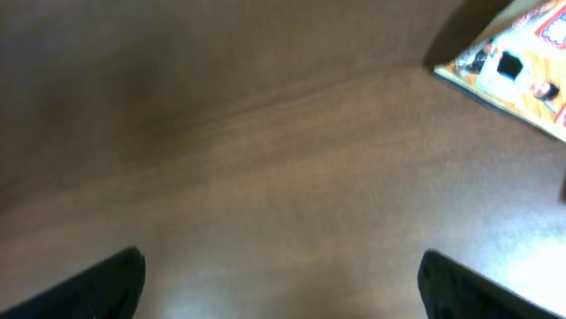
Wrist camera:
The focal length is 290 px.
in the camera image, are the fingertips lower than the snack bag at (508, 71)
yes
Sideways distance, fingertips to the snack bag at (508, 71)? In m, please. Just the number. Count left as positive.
-0.209
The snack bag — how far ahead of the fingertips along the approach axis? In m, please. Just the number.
0.201
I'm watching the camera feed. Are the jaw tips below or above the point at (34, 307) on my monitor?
above
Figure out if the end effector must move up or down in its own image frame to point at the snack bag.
up
